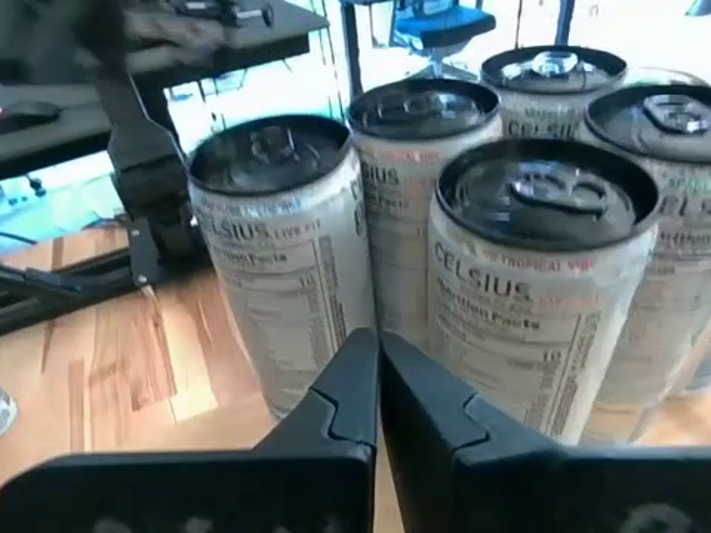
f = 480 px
> Find the depth of point x=394, y=166. No need to be exact.
Roughly 155 mm.
> Would you say point x=686, y=210 lies more than 70 mm from where the camera is? Yes or no?
yes
> Estimate depth: point x=28, y=231. No need to be exact.
Estimated at 2327 mm.
